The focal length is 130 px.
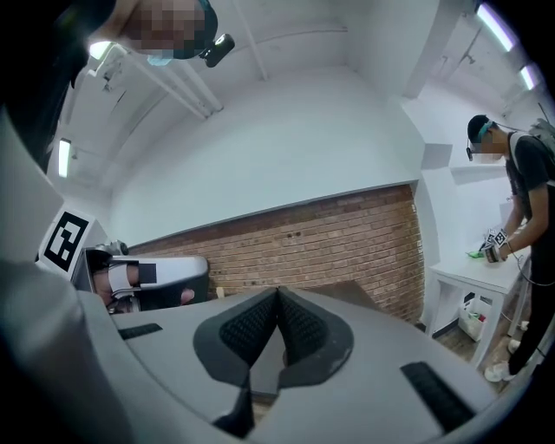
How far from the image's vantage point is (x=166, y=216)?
1.17 meters

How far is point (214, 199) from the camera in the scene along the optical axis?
1034 mm

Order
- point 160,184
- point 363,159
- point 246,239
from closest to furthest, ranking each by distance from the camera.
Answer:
point 363,159, point 246,239, point 160,184

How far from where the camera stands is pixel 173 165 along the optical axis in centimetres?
122.1

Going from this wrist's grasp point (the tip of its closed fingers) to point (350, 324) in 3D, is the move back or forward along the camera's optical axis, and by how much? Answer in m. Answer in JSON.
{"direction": "back", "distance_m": 0.057}

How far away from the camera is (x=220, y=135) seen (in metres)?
1.09

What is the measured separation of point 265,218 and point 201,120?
4.752ft

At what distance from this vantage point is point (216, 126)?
3.687 feet

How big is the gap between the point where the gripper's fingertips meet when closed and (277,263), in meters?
0.94

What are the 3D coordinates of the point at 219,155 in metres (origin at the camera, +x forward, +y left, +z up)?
(1.067, 0.532, 0.612)

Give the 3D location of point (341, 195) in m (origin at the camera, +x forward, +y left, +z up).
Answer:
(0.941, -0.486, 0.208)

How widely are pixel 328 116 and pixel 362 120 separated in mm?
296

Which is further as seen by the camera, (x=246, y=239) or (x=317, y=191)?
(x=246, y=239)

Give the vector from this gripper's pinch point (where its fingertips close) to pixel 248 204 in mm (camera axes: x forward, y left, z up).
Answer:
(853, 214, 190)

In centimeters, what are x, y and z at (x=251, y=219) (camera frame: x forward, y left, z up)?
(108.5, 22.6, 2.3)

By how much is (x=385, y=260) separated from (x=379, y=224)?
287 mm

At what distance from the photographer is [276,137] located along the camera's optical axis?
37.79 inches

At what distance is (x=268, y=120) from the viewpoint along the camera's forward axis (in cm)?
99.3

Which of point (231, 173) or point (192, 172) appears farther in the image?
point (192, 172)

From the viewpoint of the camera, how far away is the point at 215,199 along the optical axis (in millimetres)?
1031

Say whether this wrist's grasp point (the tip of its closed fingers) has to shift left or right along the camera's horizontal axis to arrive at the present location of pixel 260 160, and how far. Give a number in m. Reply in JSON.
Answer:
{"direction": "left", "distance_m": 0.130}

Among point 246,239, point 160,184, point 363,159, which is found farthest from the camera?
point 160,184

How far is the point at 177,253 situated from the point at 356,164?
1922mm

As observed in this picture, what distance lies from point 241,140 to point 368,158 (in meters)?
1.04

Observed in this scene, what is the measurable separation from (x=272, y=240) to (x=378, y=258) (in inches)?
33.05

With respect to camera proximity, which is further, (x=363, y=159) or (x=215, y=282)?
(x=215, y=282)

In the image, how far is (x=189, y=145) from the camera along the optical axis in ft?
3.89
